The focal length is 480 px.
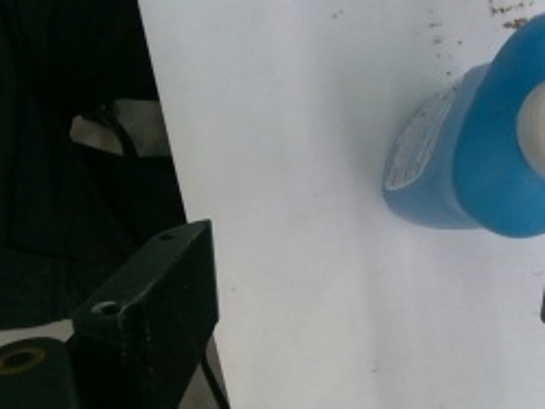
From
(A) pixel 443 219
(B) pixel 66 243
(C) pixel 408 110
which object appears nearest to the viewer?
(A) pixel 443 219

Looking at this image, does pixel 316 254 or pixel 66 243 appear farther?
pixel 66 243

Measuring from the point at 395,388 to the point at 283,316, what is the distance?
0.090 meters

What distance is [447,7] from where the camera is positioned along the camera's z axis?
30.1cm

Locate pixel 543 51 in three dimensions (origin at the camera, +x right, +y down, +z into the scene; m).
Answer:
(0.084, -0.048, 0.139)

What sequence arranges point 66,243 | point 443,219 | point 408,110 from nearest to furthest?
point 443,219
point 408,110
point 66,243

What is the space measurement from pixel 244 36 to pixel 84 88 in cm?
25.2

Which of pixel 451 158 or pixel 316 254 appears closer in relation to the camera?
pixel 451 158

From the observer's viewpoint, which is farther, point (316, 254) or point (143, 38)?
point (143, 38)

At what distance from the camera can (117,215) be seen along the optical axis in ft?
1.452

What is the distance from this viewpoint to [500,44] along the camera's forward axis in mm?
299

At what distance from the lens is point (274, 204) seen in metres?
0.312

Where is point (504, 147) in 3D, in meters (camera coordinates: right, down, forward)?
(0.072, -0.018, 0.140)

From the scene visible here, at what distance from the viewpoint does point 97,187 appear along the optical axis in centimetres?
44.3

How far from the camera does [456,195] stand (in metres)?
0.157

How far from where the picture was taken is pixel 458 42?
0.987ft

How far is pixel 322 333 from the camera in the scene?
1.021 feet

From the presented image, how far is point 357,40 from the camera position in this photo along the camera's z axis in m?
0.306

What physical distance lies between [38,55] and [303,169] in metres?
0.285

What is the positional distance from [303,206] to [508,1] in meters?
0.191

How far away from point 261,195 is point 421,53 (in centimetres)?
13.9

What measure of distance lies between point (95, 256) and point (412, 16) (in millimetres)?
322

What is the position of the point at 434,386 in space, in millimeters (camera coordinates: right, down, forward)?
(110, 123, 306)
